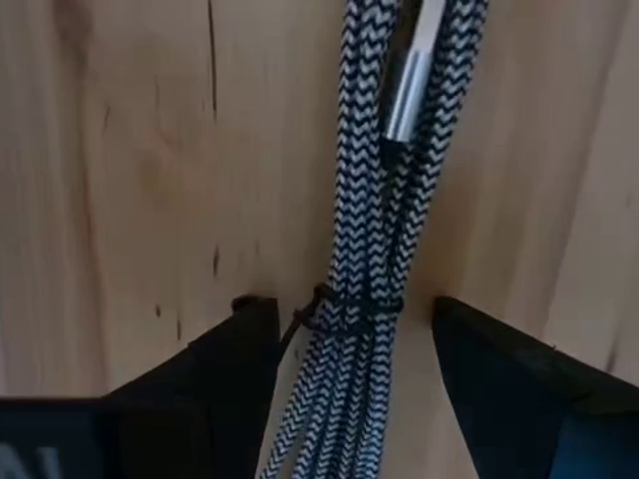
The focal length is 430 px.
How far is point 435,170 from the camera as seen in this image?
86 millimetres

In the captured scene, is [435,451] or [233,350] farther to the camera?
[435,451]

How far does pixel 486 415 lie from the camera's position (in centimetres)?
8.0

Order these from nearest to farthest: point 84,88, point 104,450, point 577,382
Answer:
point 104,450 < point 577,382 < point 84,88

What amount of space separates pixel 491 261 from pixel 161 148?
8.0 centimetres

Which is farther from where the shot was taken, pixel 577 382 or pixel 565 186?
pixel 565 186

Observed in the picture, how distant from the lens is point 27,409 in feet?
0.11

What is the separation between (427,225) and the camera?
100 mm

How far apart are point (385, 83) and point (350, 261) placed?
1.41 inches

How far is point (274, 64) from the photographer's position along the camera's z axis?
8.7 cm

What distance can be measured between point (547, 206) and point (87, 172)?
10.4 centimetres

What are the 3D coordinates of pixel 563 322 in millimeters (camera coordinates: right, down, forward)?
(64, 22, 111)

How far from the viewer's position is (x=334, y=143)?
91 millimetres

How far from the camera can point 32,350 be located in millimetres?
104

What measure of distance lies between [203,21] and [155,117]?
0.02m

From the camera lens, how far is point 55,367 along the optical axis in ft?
0.35

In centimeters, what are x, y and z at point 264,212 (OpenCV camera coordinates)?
(-1.2, -0.6, 9.6)

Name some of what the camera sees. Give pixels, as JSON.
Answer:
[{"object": "grey cable", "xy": [366, 266]}]
